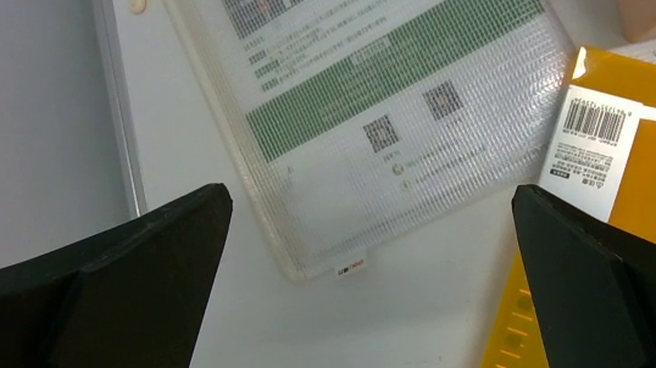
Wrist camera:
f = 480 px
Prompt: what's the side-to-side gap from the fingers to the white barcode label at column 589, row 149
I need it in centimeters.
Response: 12 centimeters right

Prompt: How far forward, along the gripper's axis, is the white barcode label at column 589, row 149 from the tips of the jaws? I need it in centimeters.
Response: 8 centimeters

